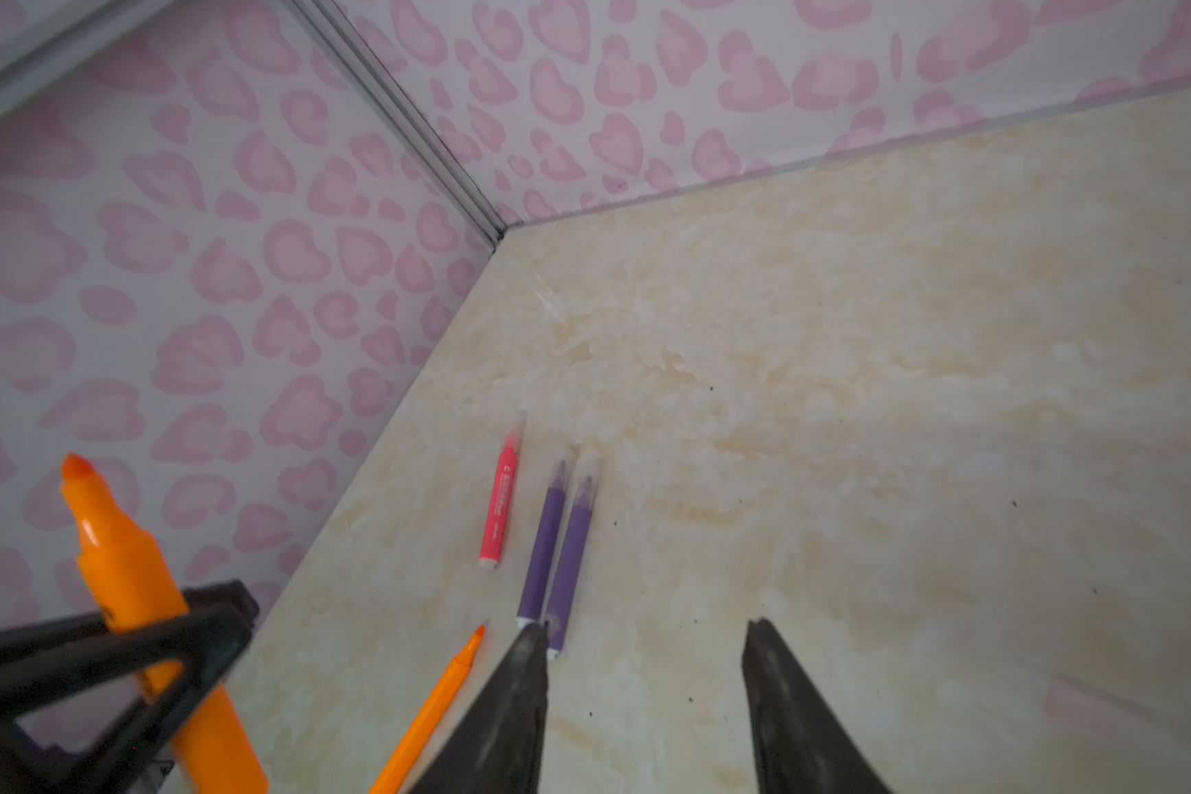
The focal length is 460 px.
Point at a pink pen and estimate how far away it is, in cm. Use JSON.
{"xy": [507, 467], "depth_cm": 42.0}
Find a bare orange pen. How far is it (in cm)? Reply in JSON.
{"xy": [407, 752], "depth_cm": 31.3}
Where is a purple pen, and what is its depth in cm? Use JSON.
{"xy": [589, 470], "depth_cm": 38.2}
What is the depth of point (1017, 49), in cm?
36.8
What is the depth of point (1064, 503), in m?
0.23
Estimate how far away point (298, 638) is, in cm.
44.2
